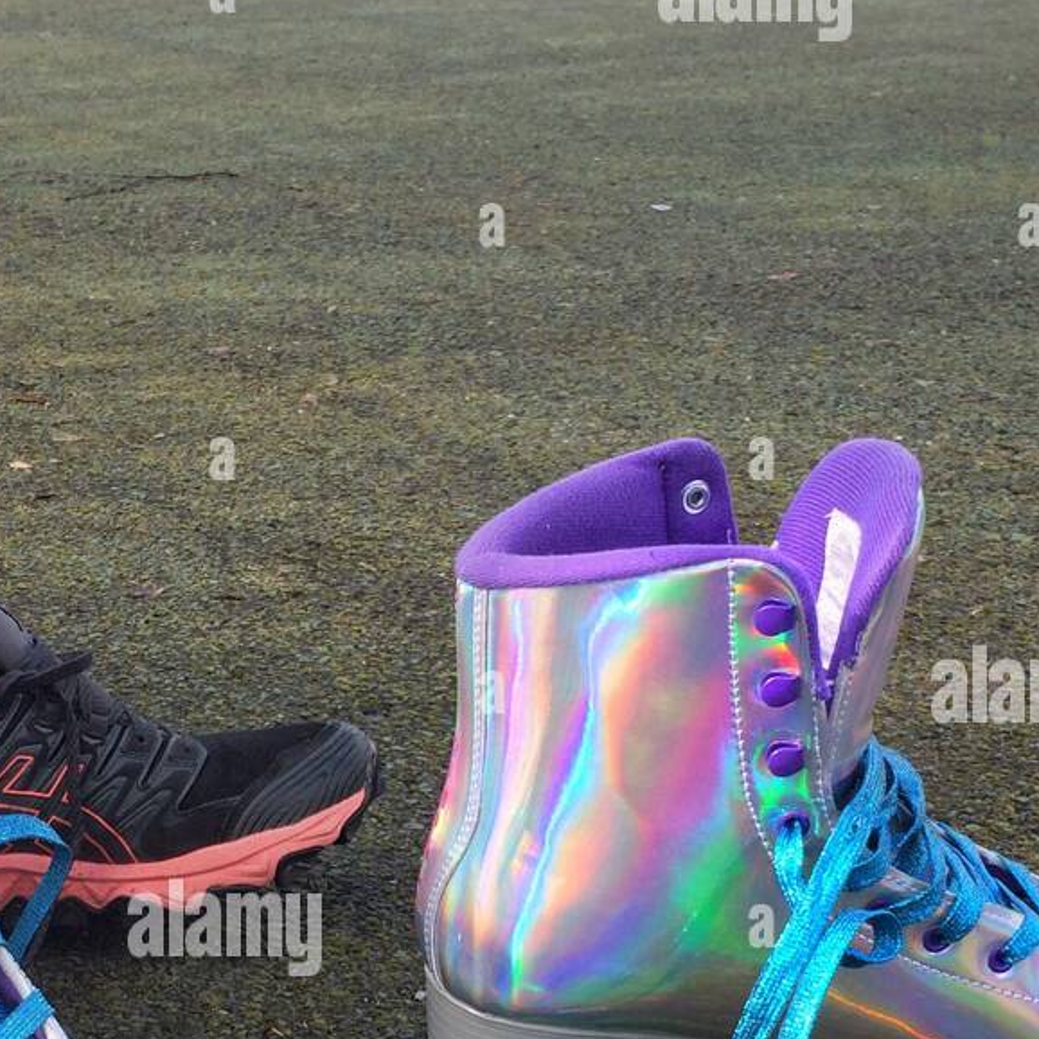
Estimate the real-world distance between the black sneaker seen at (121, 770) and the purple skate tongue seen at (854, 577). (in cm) 35 cm
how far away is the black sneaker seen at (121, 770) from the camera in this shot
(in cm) 126 cm
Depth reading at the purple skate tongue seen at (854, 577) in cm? 99 cm
